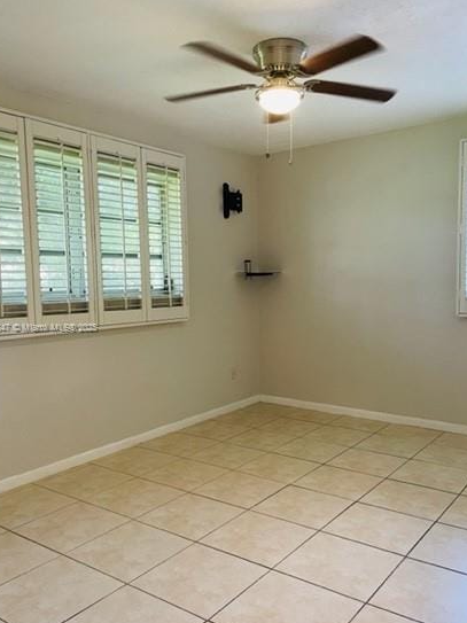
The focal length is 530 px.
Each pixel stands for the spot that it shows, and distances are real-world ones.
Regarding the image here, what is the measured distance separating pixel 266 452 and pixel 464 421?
63.1 inches

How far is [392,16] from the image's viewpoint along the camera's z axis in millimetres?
2406

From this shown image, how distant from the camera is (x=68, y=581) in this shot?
86.9 inches

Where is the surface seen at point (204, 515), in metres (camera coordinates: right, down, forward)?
(-0.15, 1.09, 2.80)

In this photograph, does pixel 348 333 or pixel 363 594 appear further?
pixel 348 333

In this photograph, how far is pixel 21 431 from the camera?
130 inches

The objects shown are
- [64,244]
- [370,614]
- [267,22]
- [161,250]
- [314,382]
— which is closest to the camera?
[370,614]

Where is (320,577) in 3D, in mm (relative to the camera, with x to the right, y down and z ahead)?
(366, 1117, 2187)

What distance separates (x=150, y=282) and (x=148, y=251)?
23cm

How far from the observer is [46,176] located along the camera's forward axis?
3.34 metres

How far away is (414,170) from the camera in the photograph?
425 cm

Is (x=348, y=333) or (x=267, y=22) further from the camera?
(x=348, y=333)

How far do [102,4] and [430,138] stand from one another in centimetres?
280

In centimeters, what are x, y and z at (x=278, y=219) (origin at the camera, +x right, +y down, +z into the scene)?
(43, -87, 509)

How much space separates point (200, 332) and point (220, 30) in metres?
2.60

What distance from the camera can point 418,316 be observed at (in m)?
4.28

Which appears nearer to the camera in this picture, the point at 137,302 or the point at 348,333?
the point at 137,302

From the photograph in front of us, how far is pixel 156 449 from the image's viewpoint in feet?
12.9

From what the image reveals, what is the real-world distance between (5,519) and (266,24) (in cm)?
280

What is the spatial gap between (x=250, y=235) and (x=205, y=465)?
2.41 metres

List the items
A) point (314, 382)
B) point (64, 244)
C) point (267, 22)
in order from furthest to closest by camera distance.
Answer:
1. point (314, 382)
2. point (64, 244)
3. point (267, 22)

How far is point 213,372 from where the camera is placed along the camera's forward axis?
15.8ft

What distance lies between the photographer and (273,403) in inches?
207
